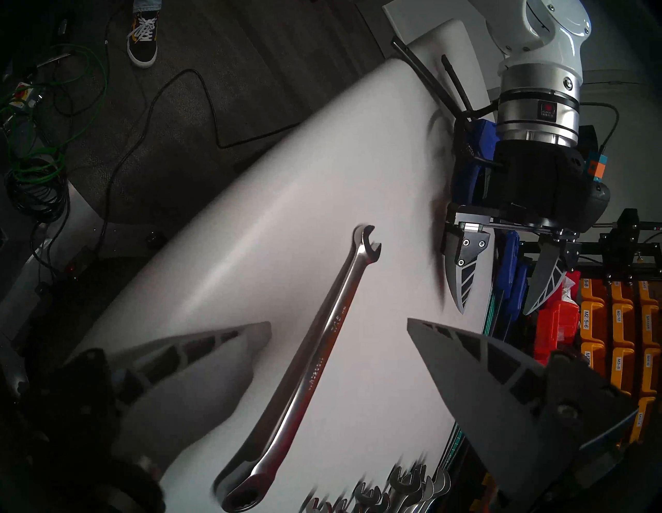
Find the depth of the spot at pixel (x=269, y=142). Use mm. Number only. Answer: 1078
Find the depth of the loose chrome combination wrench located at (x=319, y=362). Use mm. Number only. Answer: 122
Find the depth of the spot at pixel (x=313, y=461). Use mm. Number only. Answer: 132
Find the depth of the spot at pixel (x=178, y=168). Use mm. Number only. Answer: 828
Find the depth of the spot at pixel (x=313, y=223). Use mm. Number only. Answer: 129
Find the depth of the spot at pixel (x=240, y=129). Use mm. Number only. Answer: 984
